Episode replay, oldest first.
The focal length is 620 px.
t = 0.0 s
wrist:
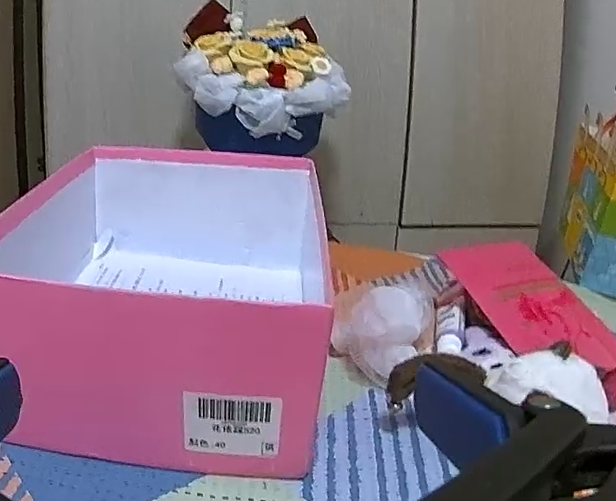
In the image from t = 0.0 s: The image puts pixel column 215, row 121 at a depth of eight hundred eighty-five millimetres.
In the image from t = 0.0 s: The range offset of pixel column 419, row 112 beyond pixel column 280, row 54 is three hundred one millimetres.
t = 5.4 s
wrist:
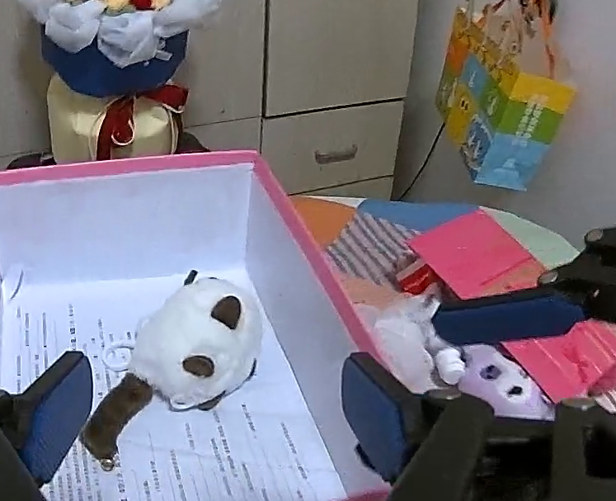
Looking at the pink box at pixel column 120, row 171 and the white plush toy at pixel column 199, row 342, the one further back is the pink box.
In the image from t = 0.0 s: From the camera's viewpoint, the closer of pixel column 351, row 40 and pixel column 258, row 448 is pixel column 258, row 448.
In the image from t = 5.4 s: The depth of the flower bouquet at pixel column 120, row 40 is six hundred sixty-nine millimetres.
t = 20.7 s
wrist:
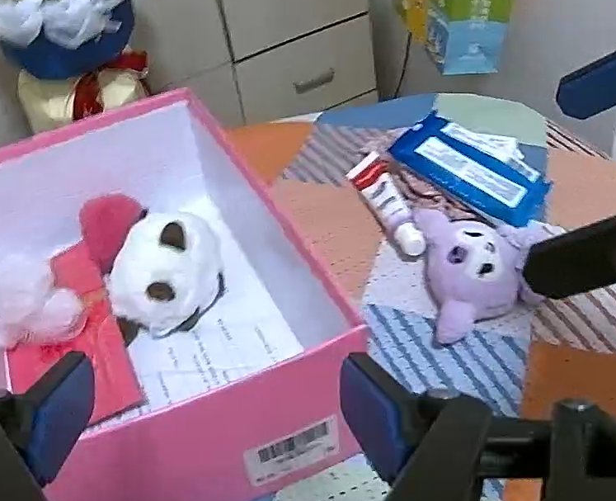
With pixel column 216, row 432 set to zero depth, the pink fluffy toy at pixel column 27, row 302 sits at one hundred five millimetres.
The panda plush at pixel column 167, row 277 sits three hundred eighty-one millimetres from the camera.
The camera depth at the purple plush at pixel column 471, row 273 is three hundred ninety-five millimetres.
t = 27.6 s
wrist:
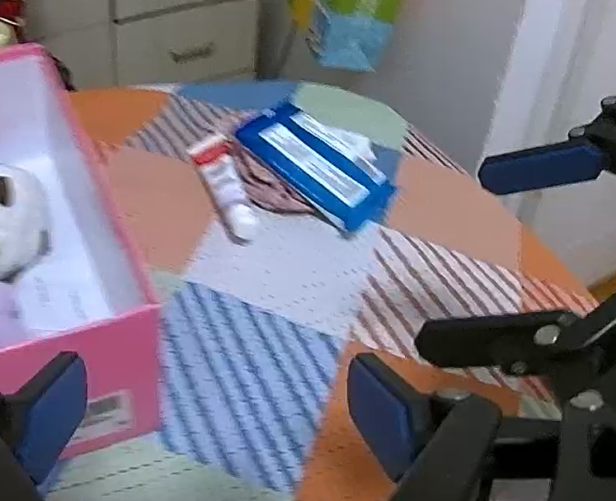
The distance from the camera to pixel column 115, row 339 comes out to two hundred fifty-four millimetres.
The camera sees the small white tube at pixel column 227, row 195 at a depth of four hundred fifty-six millimetres.
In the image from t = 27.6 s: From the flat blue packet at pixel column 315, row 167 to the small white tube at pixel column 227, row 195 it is seventy-two millimetres.
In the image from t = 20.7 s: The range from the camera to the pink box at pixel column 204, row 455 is two hundred sixty-nine millimetres.
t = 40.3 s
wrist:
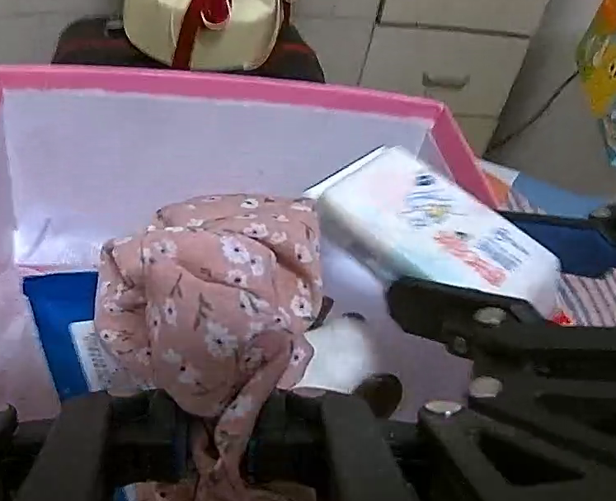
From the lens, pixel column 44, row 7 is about seven hundred fifty-seven millimetres away.
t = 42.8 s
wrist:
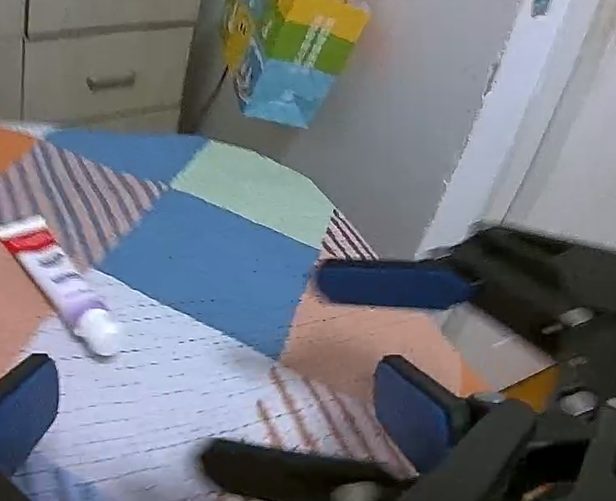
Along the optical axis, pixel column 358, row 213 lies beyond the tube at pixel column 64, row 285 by five hundred sixty-five millimetres.
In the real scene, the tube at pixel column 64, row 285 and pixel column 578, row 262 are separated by two hundred fifty-two millimetres, point to point.
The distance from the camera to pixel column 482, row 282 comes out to two hundred seven millimetres.
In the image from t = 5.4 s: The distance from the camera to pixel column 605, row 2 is seven hundred eighty-three millimetres.
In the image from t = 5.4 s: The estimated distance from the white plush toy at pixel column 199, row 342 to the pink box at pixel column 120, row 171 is one hundred forty-five millimetres.
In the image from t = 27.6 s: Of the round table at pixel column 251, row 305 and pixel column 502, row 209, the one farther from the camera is pixel column 502, row 209.
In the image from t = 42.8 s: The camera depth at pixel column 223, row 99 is one thousand one hundred sixty-five millimetres.
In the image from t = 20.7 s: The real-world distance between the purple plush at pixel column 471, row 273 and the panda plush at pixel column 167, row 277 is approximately one hundred ninety-six millimetres.
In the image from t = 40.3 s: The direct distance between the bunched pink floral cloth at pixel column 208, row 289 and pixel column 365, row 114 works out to one hundred eighty-four millimetres.
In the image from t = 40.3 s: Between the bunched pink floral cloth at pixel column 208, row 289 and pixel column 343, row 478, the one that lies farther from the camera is the bunched pink floral cloth at pixel column 208, row 289.
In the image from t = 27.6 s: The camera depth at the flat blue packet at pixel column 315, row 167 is four hundred seventy-three millimetres.
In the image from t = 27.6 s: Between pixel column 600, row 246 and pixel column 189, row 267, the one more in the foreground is pixel column 189, row 267.
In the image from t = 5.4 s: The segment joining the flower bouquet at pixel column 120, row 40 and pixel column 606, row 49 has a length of six hundred eighty-three millimetres.
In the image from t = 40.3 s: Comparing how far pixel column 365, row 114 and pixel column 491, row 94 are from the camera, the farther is pixel column 491, row 94.
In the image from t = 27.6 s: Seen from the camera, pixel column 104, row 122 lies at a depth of five hundred fifty-eight millimetres.
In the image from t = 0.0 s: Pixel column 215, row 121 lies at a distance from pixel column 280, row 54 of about one hundred thirty-nine millimetres.
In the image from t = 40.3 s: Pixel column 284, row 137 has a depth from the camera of two hundred seventy-three millimetres.
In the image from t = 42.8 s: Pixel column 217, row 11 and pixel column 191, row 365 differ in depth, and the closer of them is pixel column 191, row 365.
